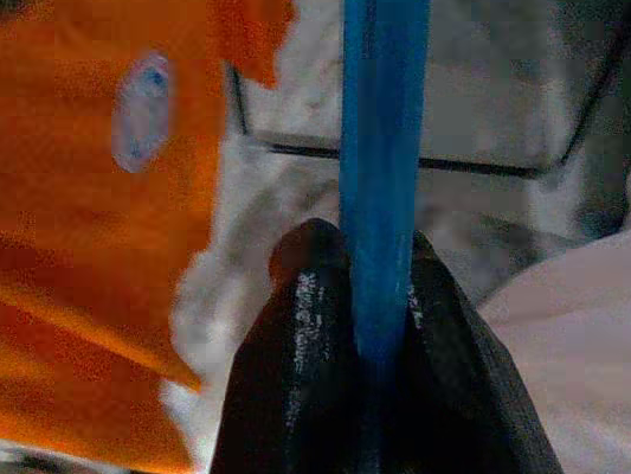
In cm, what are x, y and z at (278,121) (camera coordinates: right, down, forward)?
(-6.6, -20.9, 86.8)

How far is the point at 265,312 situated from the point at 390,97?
3.3 cm

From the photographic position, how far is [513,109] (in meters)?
0.842

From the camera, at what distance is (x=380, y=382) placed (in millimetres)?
67

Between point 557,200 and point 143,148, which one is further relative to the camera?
point 557,200

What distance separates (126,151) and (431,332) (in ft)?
0.875

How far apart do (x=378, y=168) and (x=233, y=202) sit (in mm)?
787

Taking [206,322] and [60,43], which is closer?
[60,43]

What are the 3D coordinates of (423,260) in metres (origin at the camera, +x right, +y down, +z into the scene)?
(0.016, 0.003, 0.070)

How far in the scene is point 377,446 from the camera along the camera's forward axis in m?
0.070

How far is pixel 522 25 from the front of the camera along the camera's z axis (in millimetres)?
881

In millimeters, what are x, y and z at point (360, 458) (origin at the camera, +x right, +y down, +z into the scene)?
(6, 31, 69)

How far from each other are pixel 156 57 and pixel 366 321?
0.919 ft

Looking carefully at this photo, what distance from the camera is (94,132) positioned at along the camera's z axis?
25.6cm

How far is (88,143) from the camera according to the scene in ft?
0.833

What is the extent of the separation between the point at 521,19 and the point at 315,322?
999 millimetres

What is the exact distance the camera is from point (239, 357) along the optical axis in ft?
0.206

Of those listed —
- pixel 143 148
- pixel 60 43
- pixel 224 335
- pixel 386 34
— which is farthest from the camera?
pixel 224 335

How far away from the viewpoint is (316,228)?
0.267 ft

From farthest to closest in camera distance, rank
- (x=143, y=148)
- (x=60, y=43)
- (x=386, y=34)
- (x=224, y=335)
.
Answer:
(x=224, y=335)
(x=143, y=148)
(x=60, y=43)
(x=386, y=34)

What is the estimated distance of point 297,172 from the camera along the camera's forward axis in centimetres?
84.9

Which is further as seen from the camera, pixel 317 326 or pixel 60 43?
pixel 60 43
